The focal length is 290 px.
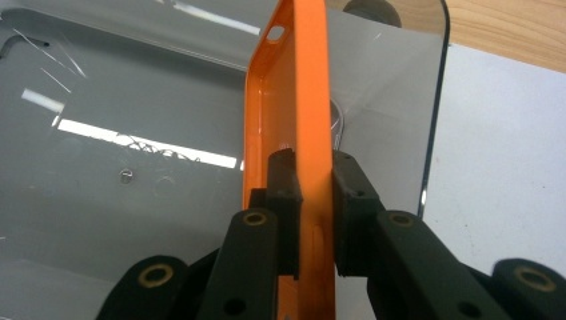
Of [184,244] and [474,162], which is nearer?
[184,244]

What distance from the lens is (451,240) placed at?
0.577 ft

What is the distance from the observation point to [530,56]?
0.763 ft

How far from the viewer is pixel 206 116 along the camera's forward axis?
0.569 ft

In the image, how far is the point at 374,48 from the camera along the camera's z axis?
0.648 ft

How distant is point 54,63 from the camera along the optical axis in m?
0.169

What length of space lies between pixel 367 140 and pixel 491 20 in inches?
6.49

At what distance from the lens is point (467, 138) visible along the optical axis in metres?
0.191

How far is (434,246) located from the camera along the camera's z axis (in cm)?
6.2

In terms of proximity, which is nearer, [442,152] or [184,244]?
[184,244]

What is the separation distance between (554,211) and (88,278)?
0.281 meters

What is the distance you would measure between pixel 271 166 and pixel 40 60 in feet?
0.550

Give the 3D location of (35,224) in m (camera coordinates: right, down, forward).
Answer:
(-0.129, 0.034, 0.151)

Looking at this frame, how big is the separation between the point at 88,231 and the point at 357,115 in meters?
0.168

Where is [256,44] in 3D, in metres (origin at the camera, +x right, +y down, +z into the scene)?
(-0.016, -0.075, 0.187)

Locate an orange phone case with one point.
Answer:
[294, 86]

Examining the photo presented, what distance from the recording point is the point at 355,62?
0.193 metres
